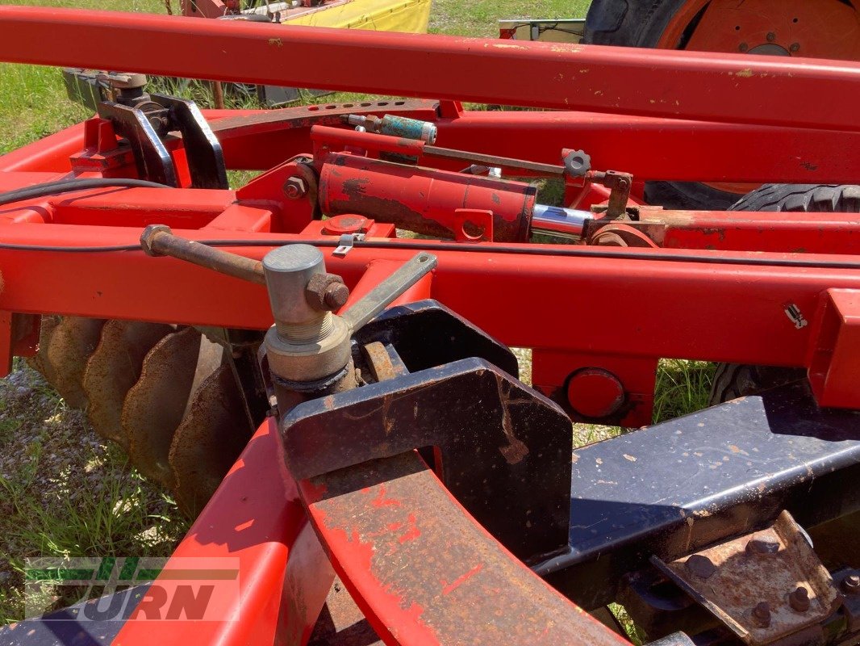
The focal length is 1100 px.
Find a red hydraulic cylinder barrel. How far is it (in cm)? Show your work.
Pixel: (422, 197)
Endpoints: (319, 182), (532, 211)
Size in pixels = √((532 - 319)² + (211 - 182)²) = 215 px
True size ≈ 43.5 cm
Depth = focal length · true size / size in pixels = 1100 · 43.5 / 215 = 222.6 cm
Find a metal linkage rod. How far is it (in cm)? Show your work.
Pixel: (199, 254)
Endpoints: (141, 234), (264, 275)
Size in pixels = √((264 - 141)² + (275 - 234)²) = 130 px
True size ≈ 17.0 cm
Depth = focal length · true size / size in pixels = 1100 · 17.0 / 130 = 143.8 cm
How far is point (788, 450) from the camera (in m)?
1.67
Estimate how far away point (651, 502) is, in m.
1.61
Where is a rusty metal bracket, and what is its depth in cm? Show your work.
Pixel: (466, 436)
Endpoints: (298, 404), (569, 477)
Size in pixels = √((569 - 298)² + (477 - 404)²) = 281 px
True size ≈ 34.0 cm
Depth = focal length · true size / size in pixels = 1100 · 34.0 / 281 = 133.1 cm
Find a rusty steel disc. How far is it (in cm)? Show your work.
Pixel: (165, 398)
Endpoints: (139, 468), (193, 329)
Size in pixels = √((193 - 139)² + (468 - 329)²) = 149 px
True size ≈ 33.7 cm
Depth = focal length · true size / size in pixels = 1100 · 33.7 / 149 = 248.8 cm
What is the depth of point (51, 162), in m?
2.81
